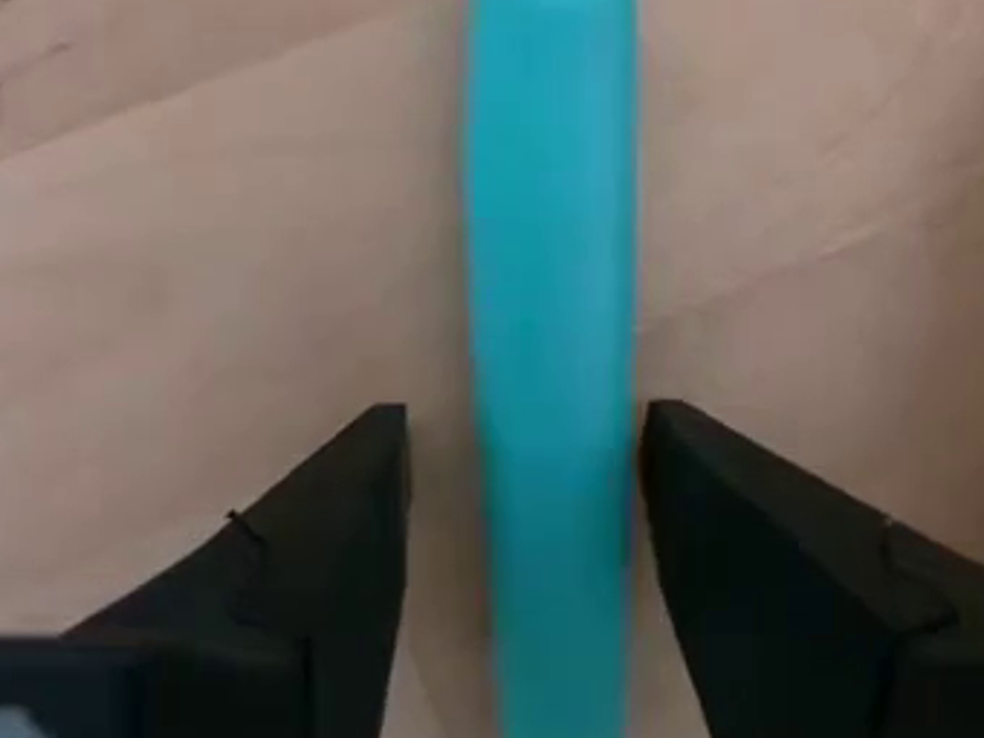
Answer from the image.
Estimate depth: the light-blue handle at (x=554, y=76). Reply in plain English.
3.8 inches from the camera.
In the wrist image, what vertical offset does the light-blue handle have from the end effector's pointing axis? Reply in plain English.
Jog 1.6 inches up.
